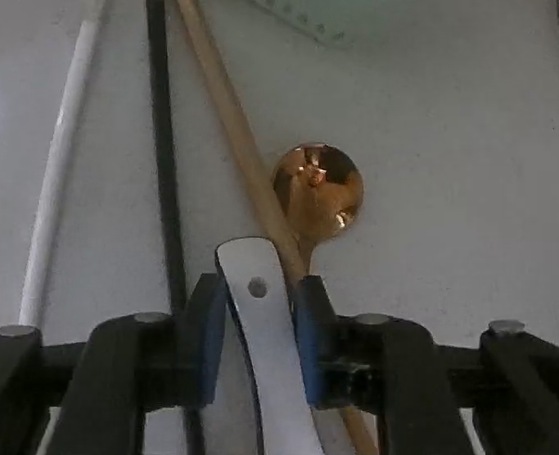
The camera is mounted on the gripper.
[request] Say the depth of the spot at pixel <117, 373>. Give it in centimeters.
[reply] That's 8.4 centimeters.
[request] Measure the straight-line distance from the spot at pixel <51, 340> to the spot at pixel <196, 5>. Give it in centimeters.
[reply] Best guess: 13.0 centimeters.
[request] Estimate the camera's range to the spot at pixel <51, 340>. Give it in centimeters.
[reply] Depth: 17.1 centimeters.
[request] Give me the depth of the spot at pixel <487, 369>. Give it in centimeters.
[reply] The depth is 9.3 centimeters.
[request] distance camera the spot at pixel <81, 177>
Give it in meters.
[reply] The camera is 0.190 meters from the spot at pixel <81, 177>.
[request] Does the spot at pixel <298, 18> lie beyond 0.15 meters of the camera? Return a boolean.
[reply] true
